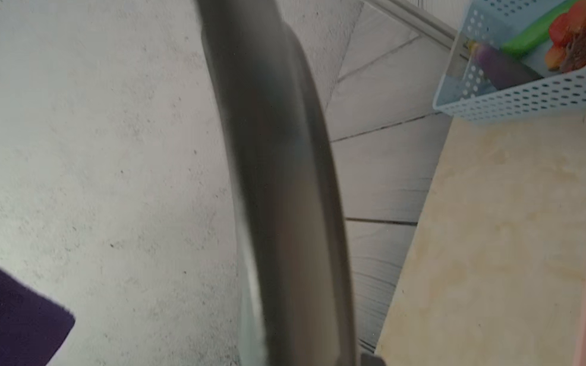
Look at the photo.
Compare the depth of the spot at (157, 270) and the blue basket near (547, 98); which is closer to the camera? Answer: It looks like the blue basket near (547, 98) is nearer.
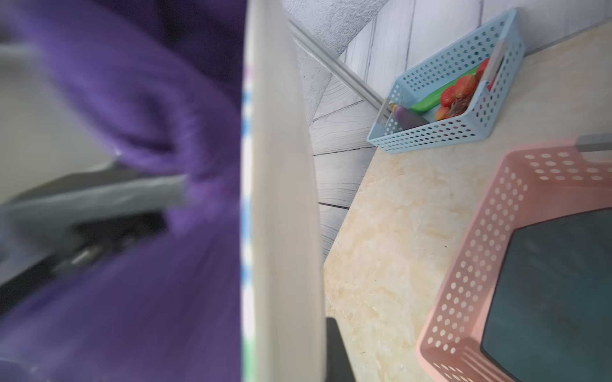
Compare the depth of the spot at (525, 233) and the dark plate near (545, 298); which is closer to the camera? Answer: It looks like the dark plate near (545, 298) is nearer.
